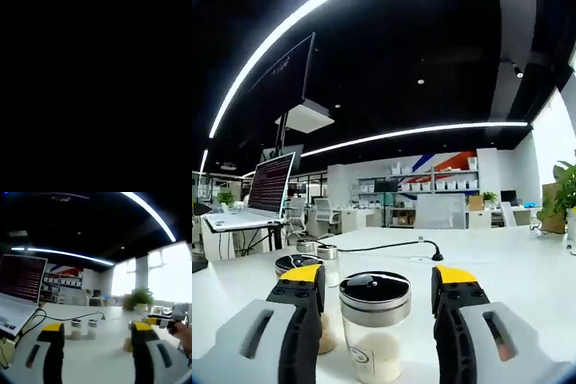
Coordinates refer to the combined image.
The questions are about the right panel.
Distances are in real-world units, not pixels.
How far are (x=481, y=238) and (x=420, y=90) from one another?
277.4 centimetres

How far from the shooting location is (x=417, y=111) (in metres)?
3.308

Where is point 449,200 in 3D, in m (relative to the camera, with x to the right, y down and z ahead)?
(0.571, 0.074, 1.403)

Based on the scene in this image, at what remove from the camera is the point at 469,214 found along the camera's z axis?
2.575m

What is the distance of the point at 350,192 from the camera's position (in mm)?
5601

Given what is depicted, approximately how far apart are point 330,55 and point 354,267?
8.126 ft

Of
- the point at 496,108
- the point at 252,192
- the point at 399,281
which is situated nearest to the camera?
the point at 399,281

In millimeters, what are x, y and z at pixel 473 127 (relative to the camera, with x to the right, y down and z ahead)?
(2378, -1701, 3803)

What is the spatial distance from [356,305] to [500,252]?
56.8cm

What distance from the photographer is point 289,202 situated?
258.4cm

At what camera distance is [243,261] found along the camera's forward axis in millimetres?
343

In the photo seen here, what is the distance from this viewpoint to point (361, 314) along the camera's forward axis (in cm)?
8.7

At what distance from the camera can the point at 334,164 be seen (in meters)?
5.578

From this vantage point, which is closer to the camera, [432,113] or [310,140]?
[432,113]

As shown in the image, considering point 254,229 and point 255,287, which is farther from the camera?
point 254,229

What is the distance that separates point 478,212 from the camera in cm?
246.3

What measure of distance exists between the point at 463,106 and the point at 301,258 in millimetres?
3740
